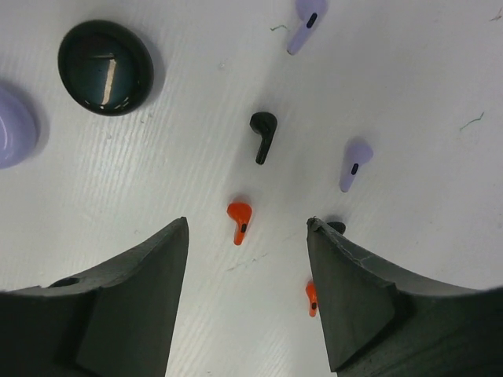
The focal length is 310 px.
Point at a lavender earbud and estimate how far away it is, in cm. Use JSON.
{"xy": [358, 153], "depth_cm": 19.1}
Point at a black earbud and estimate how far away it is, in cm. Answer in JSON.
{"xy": [264, 122], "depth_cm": 18.0}
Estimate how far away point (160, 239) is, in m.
0.112
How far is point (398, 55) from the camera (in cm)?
17.9
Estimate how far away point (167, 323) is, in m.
0.110
